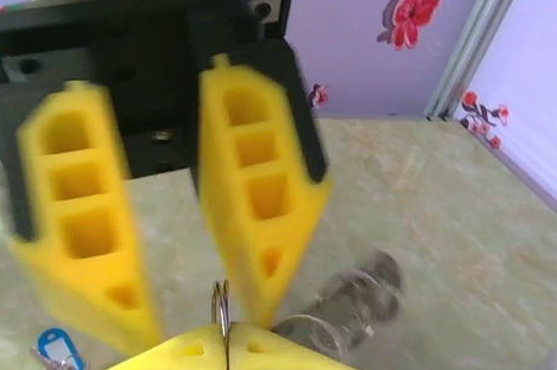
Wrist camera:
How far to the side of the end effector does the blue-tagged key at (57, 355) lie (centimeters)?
Left by 11.9 cm.
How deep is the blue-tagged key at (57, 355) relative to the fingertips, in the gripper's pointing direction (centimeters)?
17.8 cm.
